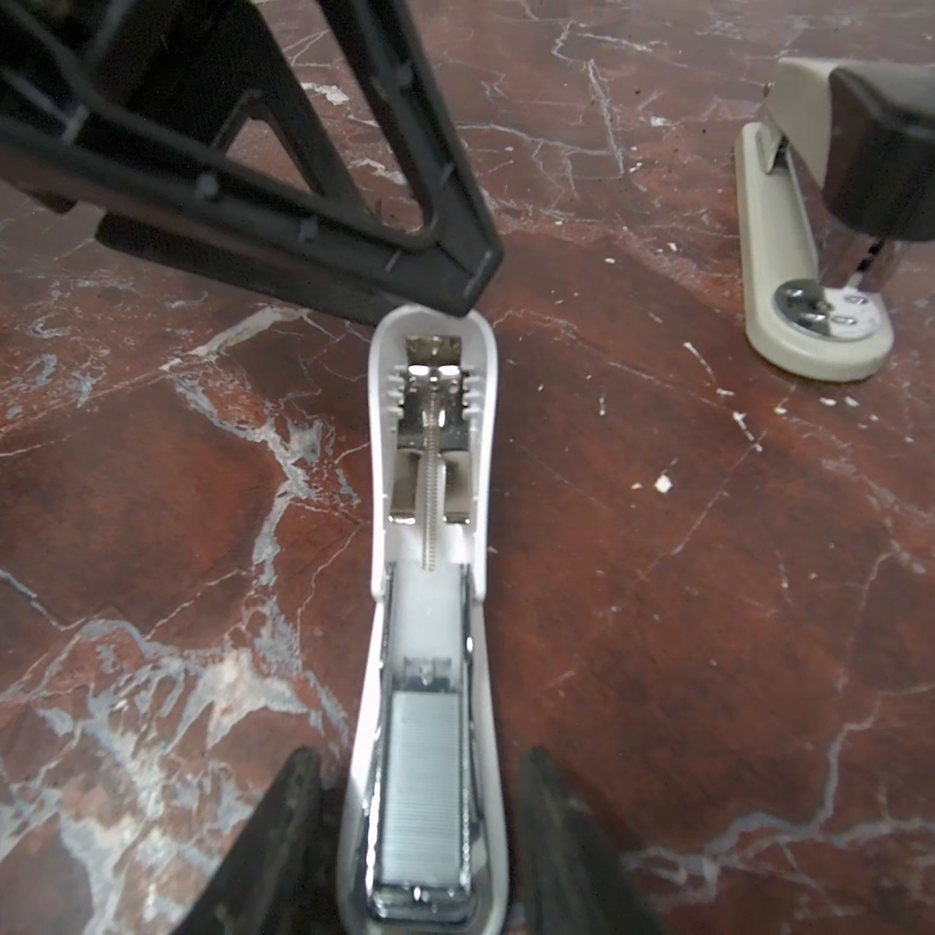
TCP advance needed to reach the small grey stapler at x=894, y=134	0.078m
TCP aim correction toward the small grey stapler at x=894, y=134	Right: 0.113m, up: 0.098m
